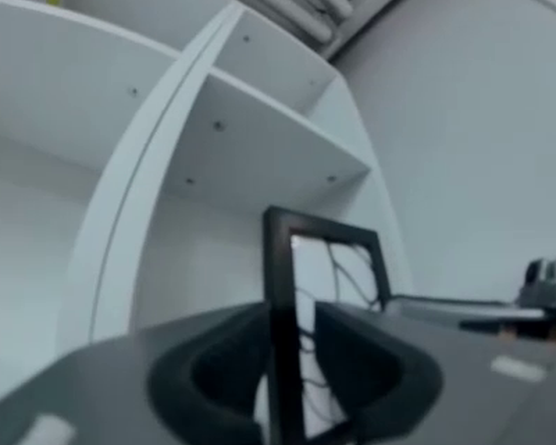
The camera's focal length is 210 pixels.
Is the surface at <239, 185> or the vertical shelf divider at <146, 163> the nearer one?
The vertical shelf divider at <146, 163>
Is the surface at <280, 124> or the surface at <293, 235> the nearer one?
The surface at <293, 235>
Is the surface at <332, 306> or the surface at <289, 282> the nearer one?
The surface at <332, 306>
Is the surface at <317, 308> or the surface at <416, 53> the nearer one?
The surface at <317, 308>
